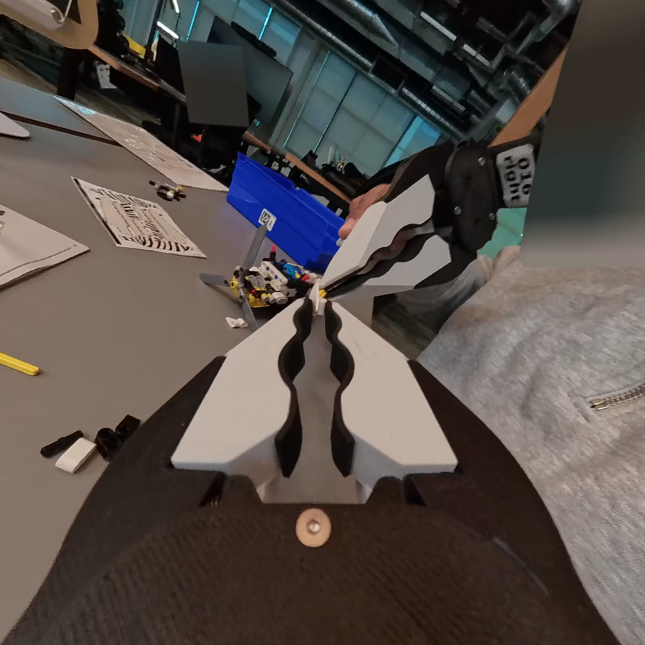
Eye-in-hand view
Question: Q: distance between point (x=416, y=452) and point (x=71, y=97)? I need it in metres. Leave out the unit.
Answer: 2.856

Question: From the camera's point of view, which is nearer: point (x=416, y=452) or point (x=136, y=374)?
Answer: point (x=416, y=452)

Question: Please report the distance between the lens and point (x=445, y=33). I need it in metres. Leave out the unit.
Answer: 3.548

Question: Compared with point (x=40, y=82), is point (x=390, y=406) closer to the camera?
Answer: yes

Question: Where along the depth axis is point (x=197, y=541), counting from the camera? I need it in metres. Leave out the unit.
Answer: 0.047

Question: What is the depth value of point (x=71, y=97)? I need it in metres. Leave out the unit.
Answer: 1.894

